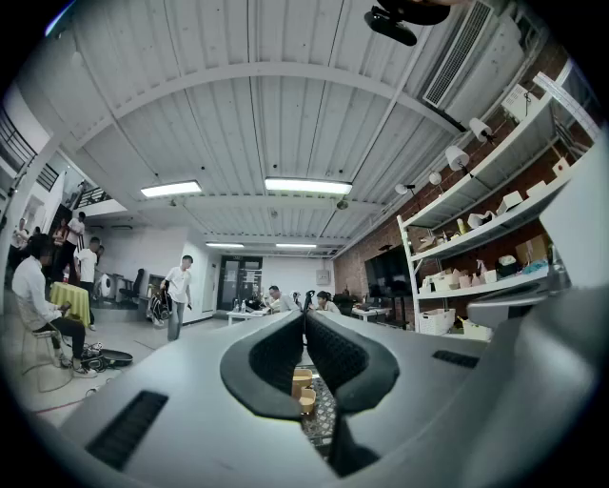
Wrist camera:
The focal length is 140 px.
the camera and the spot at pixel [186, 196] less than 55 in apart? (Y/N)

N.

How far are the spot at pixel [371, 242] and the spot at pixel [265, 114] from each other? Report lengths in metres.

3.271 m.

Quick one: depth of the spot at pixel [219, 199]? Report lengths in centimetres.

248.2 cm.

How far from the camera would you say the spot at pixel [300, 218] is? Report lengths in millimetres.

3529 mm.

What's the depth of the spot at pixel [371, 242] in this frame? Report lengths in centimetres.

330.9 cm.

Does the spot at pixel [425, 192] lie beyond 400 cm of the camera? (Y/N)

N.

